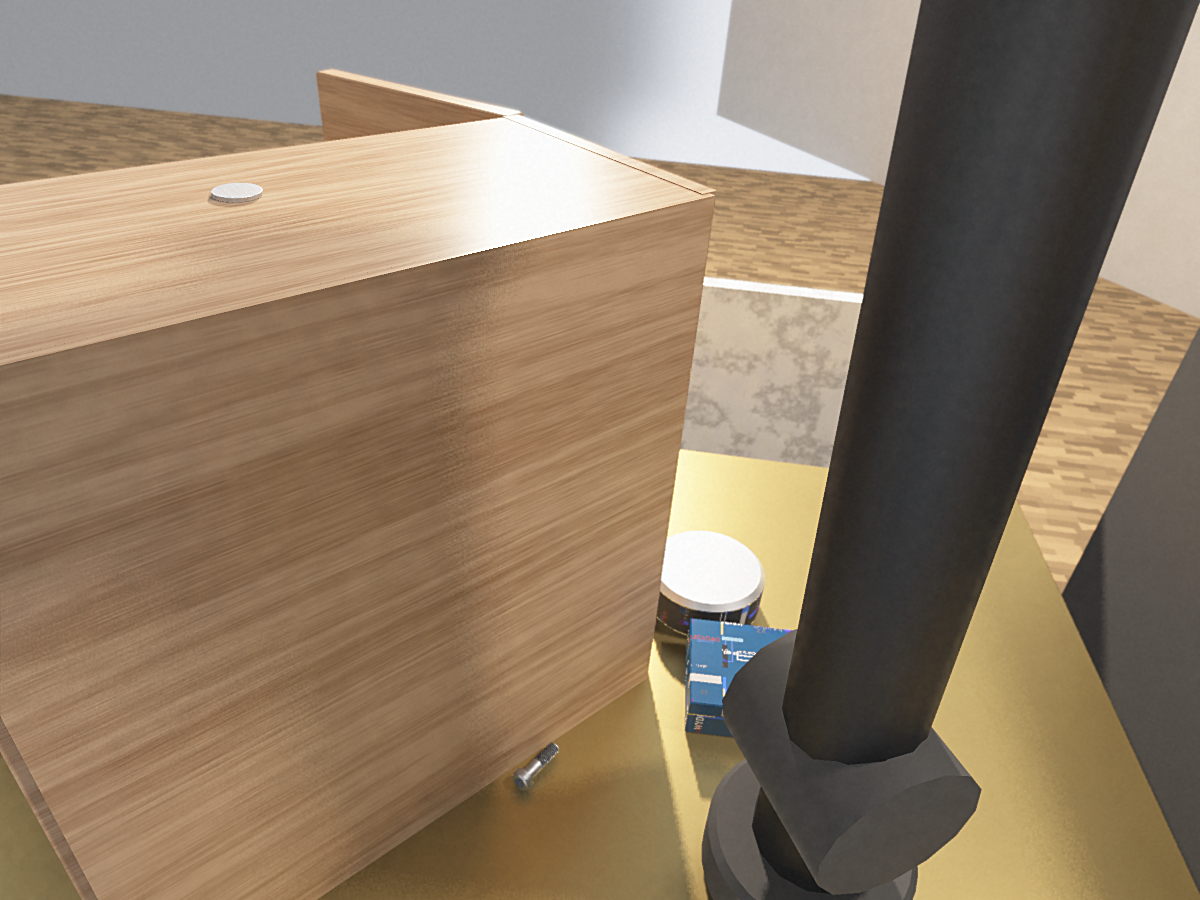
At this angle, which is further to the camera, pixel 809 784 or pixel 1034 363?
pixel 809 784

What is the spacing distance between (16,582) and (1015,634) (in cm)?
61.5

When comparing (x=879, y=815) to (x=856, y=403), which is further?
(x=879, y=815)

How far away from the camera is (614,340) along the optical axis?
38.2 cm

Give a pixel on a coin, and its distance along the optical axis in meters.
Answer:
(237,192), 0.339 meters

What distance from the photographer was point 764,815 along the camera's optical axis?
0.424 meters

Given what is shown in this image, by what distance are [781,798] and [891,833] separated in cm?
4.8

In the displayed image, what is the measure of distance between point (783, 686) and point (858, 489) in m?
0.144

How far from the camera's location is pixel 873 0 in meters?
4.342

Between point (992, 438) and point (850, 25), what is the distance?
4.973 m

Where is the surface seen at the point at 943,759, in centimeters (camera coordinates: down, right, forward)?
(13.3, 14.7, 36.0)

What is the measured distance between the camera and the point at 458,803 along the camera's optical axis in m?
0.482

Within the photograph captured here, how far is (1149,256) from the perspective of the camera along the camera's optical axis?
11.292 feet

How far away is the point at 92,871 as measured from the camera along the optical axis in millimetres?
326

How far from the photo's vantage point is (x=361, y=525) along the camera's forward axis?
33.4 centimetres

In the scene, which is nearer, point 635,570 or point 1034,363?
point 1034,363

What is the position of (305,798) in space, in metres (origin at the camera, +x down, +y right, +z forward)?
(0.162, -0.136, 0.390)

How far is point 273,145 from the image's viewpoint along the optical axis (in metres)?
4.463
